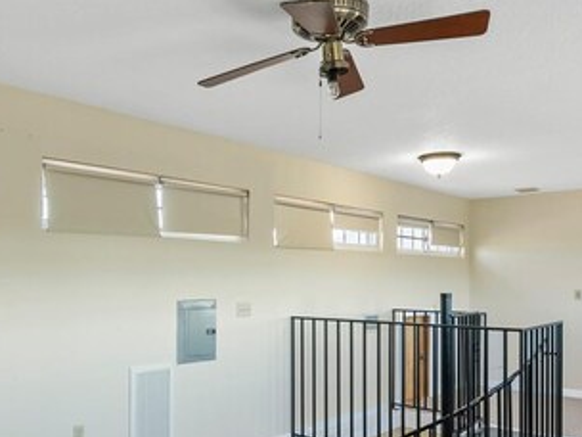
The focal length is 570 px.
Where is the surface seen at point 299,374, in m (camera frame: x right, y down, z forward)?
(0.07, 1.44, 5.16)

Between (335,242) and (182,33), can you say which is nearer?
(182,33)

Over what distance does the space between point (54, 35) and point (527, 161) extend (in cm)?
459

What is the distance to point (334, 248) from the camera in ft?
19.2

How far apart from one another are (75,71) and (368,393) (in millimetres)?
4388

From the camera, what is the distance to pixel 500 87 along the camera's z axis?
361 centimetres

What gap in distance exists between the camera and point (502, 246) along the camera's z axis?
815 centimetres

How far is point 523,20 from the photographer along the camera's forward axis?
274cm

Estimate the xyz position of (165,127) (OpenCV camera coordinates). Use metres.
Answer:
(-0.95, -0.67, 4.22)

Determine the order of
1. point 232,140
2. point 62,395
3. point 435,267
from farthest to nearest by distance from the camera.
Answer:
point 435,267, point 232,140, point 62,395

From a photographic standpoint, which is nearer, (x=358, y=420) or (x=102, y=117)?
(x=102, y=117)

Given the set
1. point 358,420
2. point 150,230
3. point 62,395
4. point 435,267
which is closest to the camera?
point 62,395

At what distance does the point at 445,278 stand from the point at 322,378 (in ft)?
10.3

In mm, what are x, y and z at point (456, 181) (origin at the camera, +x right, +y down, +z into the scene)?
(1866, -401, 6894)

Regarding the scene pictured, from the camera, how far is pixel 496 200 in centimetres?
829

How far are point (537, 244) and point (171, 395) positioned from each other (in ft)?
18.6

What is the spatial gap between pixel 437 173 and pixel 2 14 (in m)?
3.82

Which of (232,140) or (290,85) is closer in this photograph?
(290,85)

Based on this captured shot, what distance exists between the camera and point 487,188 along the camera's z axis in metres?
7.47

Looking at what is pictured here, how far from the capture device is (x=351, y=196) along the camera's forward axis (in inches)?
243

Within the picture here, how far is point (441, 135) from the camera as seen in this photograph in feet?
15.4

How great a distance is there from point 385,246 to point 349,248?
74 cm

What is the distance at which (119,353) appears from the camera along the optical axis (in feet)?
12.2
